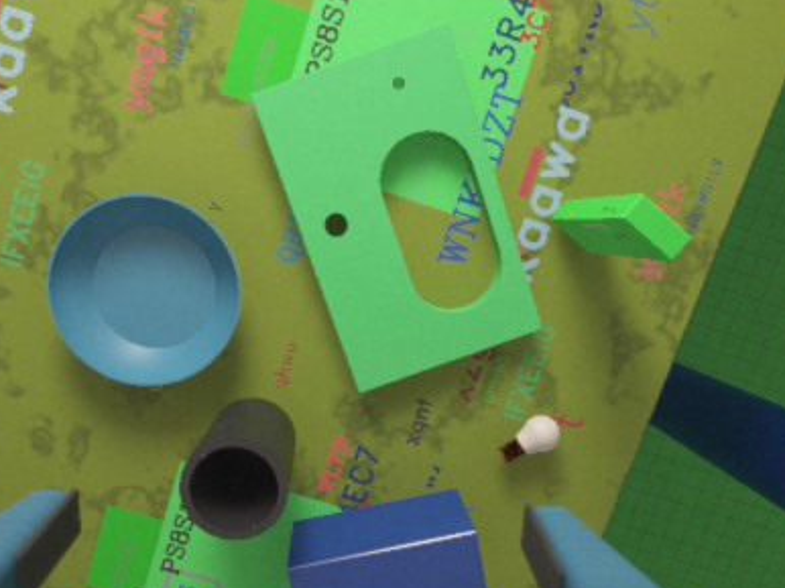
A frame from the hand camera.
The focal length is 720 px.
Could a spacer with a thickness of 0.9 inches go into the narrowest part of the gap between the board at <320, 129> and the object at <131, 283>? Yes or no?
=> Yes.
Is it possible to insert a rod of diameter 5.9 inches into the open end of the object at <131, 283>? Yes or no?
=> No.
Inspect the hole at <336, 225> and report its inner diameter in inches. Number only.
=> 0.5
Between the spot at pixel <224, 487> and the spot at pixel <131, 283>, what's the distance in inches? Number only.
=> 4.7
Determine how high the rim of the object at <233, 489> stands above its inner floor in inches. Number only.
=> 2.9
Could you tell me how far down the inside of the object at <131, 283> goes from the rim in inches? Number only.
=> 0.8
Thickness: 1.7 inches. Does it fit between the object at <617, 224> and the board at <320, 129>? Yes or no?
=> No.
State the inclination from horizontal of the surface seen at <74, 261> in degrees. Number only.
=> 51
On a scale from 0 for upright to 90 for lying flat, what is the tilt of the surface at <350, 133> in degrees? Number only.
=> 90
